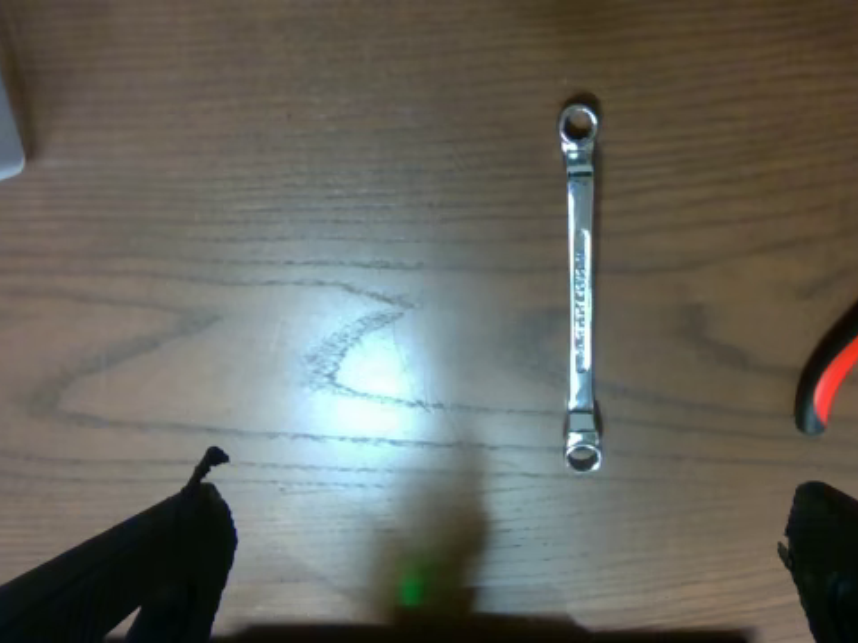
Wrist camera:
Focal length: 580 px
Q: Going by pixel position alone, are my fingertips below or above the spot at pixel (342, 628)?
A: above
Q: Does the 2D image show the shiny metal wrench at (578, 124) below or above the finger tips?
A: above
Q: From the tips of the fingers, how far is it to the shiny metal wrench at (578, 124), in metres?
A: ~0.179 m
